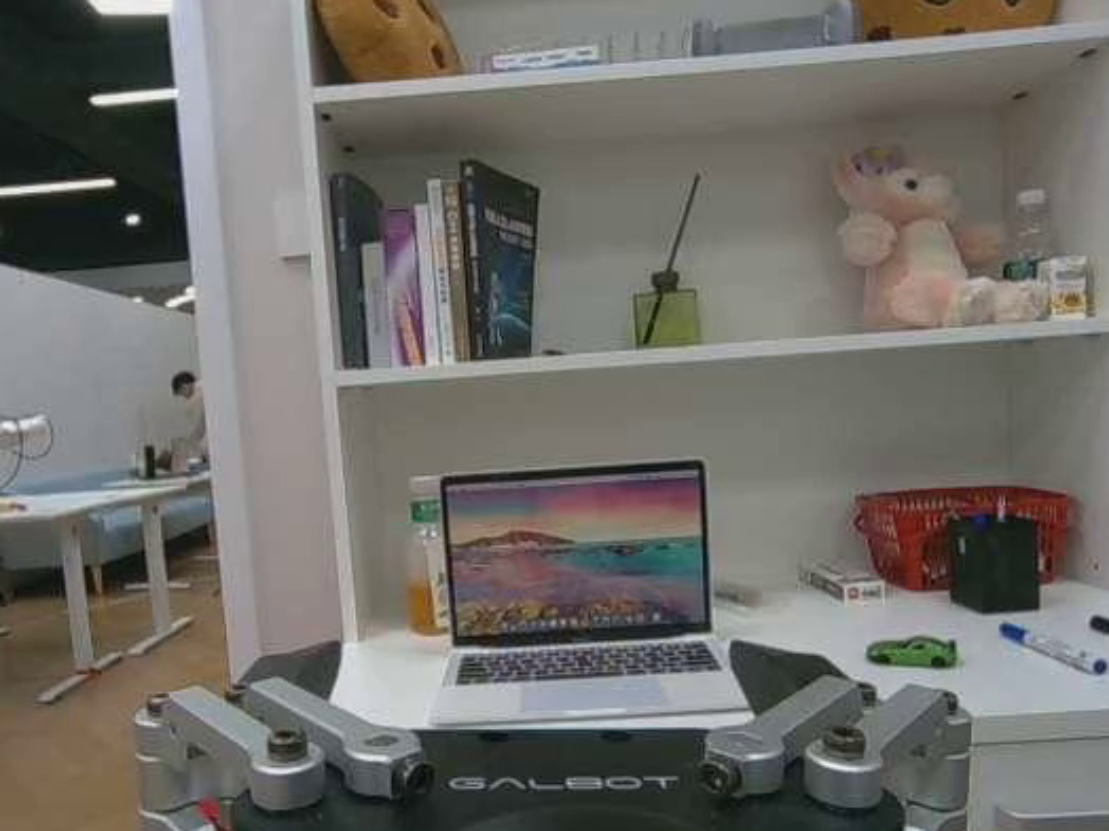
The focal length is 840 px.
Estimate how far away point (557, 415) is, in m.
1.232
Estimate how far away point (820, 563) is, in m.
1.186
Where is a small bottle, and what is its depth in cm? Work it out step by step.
Location: (428, 582)
Edges: (427, 476), (427, 633)
Apparent span = 633 − 476 = 157 px
Real span ≈ 19.7 cm
Distance from the camera = focal length × real span ÷ apparent span = 840 × 19.7 ÷ 157 = 105.4 cm
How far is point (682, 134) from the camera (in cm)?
117.8
